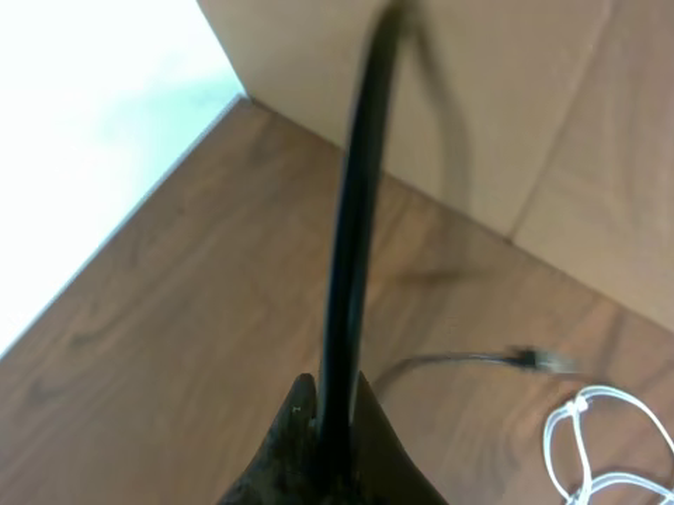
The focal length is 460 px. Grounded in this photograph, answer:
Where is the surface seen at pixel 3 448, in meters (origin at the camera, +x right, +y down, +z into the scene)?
(-0.380, 0.223, 0.500)

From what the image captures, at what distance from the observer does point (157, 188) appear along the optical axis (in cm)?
60.1

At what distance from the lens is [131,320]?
535 mm

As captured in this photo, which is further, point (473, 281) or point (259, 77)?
point (259, 77)

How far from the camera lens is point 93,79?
45.9 cm

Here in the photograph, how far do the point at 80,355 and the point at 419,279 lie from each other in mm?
405

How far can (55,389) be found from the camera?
51.6 centimetres

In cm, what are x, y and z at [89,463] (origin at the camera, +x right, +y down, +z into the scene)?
(-26.8, 22.8, 47.9)

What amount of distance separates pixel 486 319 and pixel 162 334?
361mm

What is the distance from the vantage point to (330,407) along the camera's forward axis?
76 millimetres

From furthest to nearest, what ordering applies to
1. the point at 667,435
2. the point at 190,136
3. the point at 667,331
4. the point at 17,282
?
the point at 190,136
the point at 17,282
the point at 667,331
the point at 667,435

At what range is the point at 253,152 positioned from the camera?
0.60 metres

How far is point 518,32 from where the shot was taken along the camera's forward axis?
27.8cm

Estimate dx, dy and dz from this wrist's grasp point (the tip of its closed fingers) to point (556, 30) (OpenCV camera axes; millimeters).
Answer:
(128, -160, 165)

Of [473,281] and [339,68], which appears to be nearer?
[339,68]

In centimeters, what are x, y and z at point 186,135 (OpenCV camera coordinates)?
(-20.2, -15.7, 60.1)

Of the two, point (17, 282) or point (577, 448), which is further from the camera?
point (17, 282)

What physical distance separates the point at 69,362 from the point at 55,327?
5.3 centimetres

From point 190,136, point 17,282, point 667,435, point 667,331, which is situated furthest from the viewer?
point 190,136

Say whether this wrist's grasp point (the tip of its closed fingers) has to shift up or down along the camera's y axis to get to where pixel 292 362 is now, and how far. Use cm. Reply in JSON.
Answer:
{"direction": "down", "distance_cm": 8.3}

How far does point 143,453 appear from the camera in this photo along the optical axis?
0.47m

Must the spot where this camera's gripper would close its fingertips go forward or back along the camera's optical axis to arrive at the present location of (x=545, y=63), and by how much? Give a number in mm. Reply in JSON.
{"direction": "forward", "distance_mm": 189}

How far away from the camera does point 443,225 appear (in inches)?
20.37

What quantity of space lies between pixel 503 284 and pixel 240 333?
288mm

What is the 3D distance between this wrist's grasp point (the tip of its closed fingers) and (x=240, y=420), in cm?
41.4

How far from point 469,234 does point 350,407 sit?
45.8 centimetres

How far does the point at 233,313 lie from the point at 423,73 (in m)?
0.32
